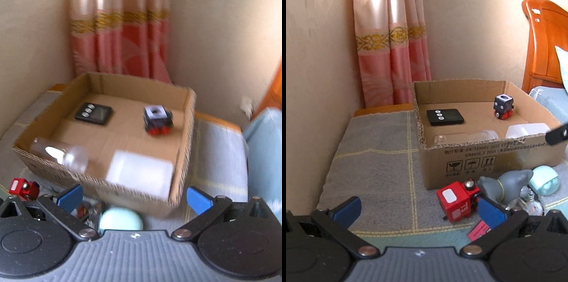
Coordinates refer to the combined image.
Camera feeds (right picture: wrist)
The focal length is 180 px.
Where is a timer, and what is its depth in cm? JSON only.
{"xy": [445, 117], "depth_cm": 35.0}
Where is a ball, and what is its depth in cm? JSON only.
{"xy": [545, 180], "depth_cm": 22.1}
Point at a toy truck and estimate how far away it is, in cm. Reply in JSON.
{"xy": [457, 202], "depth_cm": 18.1}
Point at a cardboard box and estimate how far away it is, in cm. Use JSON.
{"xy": [494, 157], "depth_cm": 22.1}
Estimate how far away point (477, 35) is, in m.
0.874
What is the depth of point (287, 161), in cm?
19.0
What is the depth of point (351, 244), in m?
0.063
